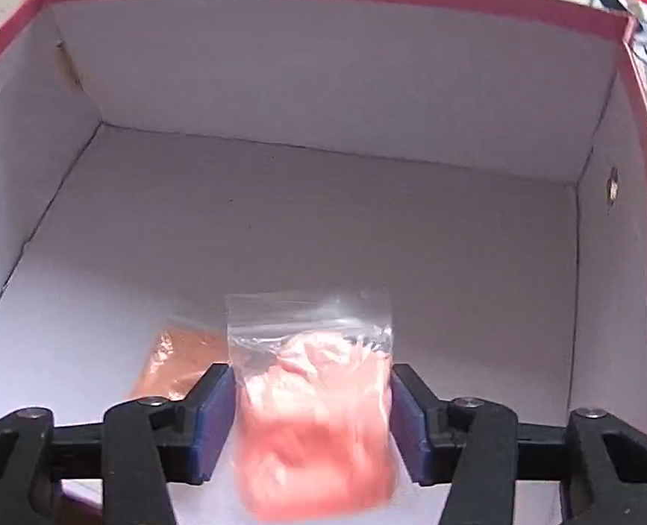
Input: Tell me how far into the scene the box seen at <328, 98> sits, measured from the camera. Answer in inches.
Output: 10 inches
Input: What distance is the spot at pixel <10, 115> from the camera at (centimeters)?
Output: 24 centimeters
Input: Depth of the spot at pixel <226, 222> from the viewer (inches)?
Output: 11 inches
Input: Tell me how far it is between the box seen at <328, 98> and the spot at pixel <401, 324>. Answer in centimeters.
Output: 11 centimeters
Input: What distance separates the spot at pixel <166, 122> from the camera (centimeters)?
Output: 30 centimeters
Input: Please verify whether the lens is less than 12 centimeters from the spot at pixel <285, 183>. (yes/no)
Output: No
